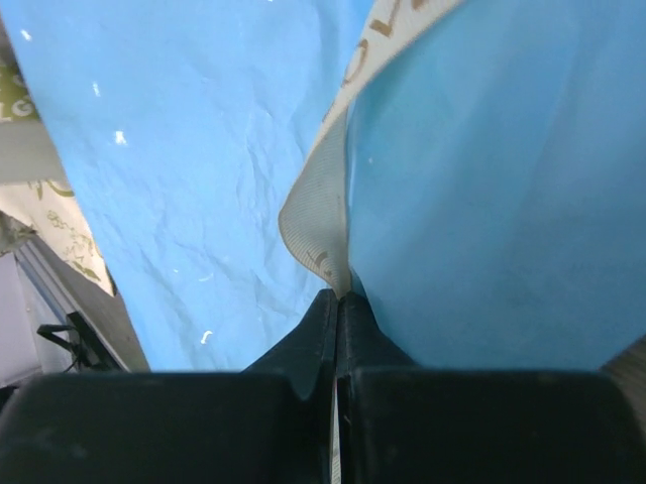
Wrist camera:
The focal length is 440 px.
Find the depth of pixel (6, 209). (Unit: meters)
about 0.343m
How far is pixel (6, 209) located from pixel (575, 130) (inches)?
about 15.3in
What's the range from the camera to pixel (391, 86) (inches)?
about 4.2in
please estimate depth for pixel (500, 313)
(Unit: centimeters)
about 10.9cm
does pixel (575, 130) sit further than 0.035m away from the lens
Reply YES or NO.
YES
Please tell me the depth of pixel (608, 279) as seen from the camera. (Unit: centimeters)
about 9.3cm
